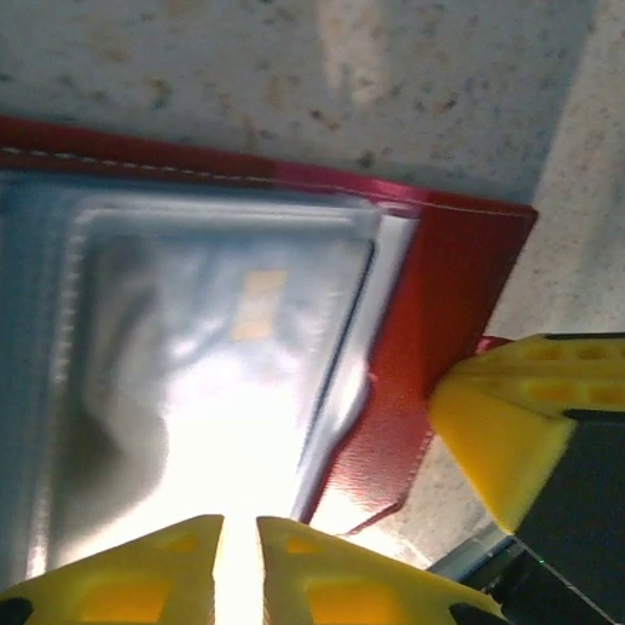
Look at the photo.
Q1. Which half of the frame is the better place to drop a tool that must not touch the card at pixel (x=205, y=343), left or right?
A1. Right

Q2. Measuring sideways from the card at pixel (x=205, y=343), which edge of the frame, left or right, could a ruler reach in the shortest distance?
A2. Left

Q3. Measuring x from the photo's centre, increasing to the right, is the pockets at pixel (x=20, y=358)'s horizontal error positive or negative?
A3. Negative

